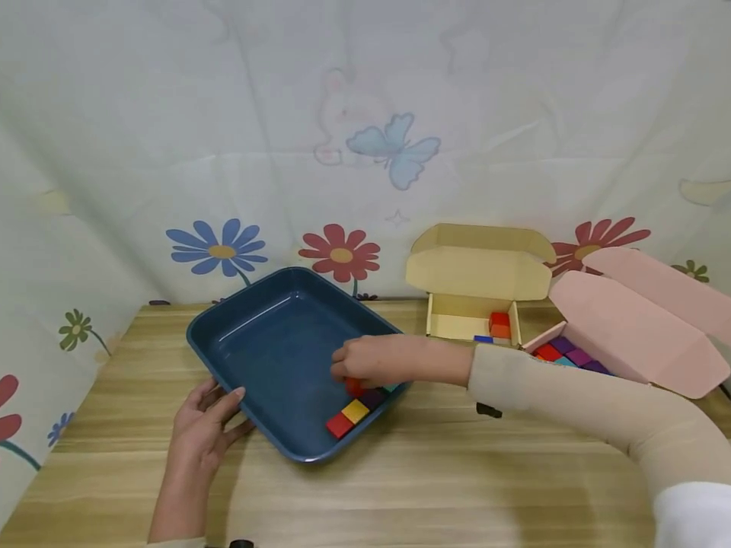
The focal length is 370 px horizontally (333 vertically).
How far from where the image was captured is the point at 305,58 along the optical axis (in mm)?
426

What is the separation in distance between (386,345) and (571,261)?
0.404 metres

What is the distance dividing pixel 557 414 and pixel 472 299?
1.061ft

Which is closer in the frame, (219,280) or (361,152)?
(361,152)

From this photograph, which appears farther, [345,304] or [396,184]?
[345,304]

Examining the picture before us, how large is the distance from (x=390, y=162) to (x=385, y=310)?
0.325m

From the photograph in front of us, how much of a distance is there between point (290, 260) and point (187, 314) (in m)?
0.257

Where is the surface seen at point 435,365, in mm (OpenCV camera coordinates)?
(77, 112, 408)

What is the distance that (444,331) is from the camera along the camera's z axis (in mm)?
676

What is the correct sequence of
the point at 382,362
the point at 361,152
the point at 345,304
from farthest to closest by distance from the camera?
1. the point at 345,304
2. the point at 361,152
3. the point at 382,362

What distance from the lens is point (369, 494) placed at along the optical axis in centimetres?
47.5

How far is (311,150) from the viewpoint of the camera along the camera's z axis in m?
0.518

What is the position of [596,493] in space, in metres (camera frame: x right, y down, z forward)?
(0.294, 0.310, 0.465)

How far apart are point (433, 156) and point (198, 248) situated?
0.415 metres

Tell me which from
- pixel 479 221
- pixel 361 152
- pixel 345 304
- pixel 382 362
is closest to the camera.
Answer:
pixel 382 362

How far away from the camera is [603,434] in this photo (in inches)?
13.24

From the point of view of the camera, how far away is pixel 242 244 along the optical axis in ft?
2.104

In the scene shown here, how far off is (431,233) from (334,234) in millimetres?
165

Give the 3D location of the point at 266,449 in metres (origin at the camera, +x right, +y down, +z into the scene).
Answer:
(-0.139, 0.274, 0.528)

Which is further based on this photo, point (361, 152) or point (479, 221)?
point (479, 221)

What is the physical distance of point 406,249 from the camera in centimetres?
64.7

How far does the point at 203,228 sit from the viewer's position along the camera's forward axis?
1.974ft

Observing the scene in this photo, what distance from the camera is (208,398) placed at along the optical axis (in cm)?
55.2
